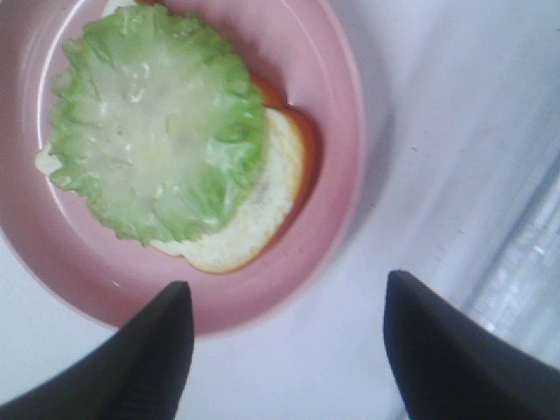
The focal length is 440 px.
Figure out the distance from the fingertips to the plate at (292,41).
From the end effector fingertips to the plate it is 129 millimetres.

